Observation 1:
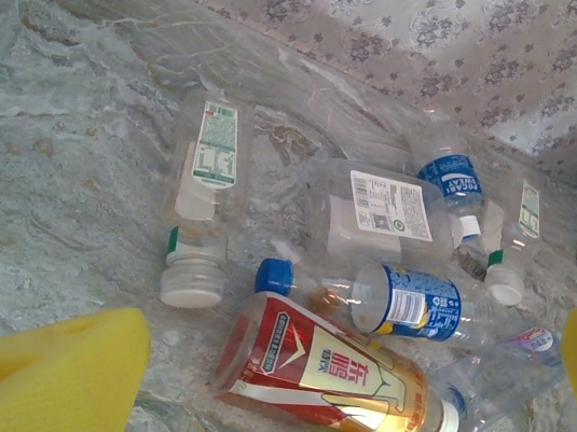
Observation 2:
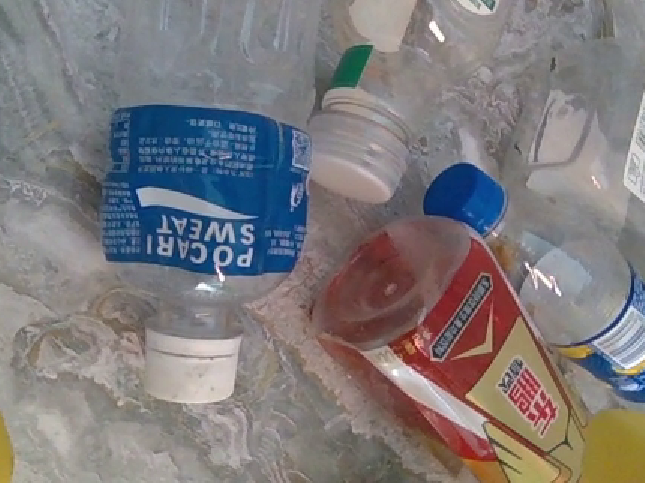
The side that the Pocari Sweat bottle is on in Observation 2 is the left.
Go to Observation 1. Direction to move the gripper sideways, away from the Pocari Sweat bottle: left.
